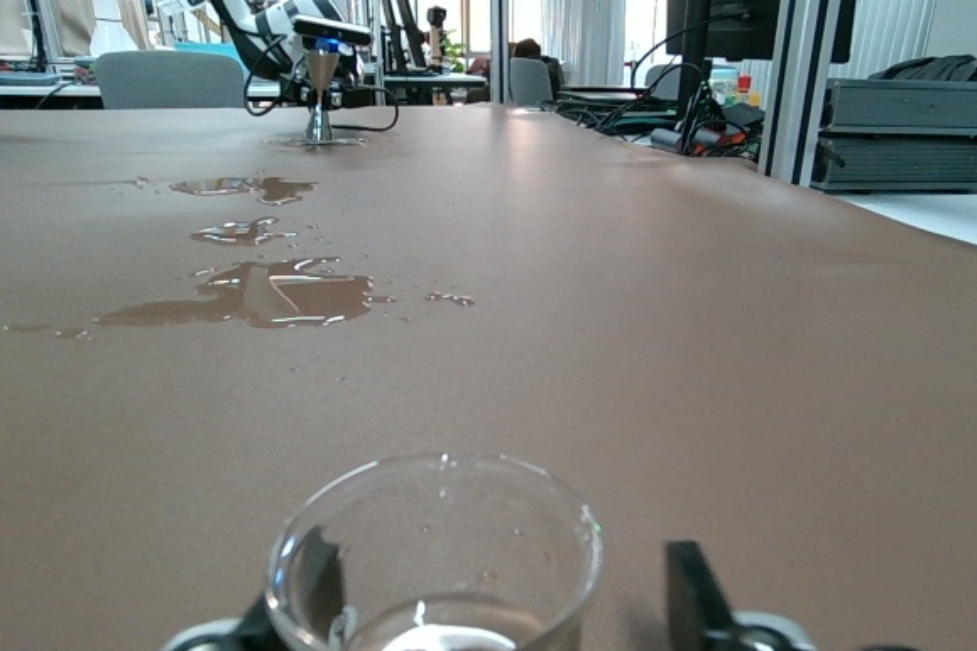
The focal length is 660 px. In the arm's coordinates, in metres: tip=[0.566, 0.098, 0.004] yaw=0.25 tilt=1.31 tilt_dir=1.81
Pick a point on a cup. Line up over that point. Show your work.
Cup: pixel (433, 579)
Where the gripper would land: (501, 607)
Gap right in the image ≈ -0.018 m
Gap up in the image ≈ 0.005 m
Image right, in the arm's axes = (cos(yaw), sin(yaw)) = (cos(0.25), sin(0.25)) = (0.969, 0.247)
Image up, in the arm's axes = (-sin(yaw), cos(yaw)) = (-0.247, 0.969)
Move = gap right × image right + gap up × image up = -0.018 × (0.969, 0.247) + 0.005 × (-0.247, 0.969) = (-0.019, 0.000) m
Goal = tip + move = (0.566, 0.098) + (-0.019, 0.000) = (0.547, 0.098) m
Distance to move = √((-0.019)² + 0.000²) = 0.019 m
Lined up to begin with (within 0.02 m)? 0.019 < 0.02, so yes
